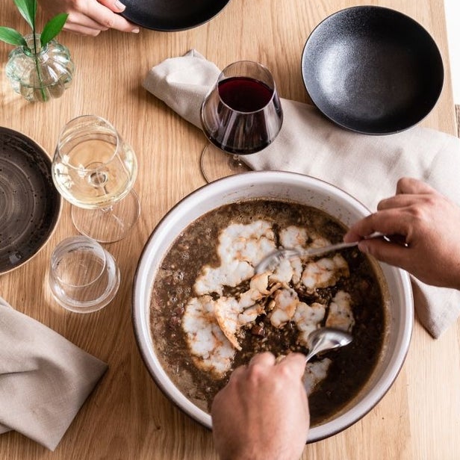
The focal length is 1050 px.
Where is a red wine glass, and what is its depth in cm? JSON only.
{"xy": [238, 117], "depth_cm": 119.9}
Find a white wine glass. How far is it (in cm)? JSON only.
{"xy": [97, 178], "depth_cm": 119.1}
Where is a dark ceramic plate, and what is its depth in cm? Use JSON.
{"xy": [372, 70], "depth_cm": 135.3}
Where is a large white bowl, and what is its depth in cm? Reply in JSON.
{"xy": [290, 193], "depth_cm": 123.7}
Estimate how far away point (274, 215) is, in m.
1.247
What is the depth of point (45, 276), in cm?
125.5
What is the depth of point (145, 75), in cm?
134.9
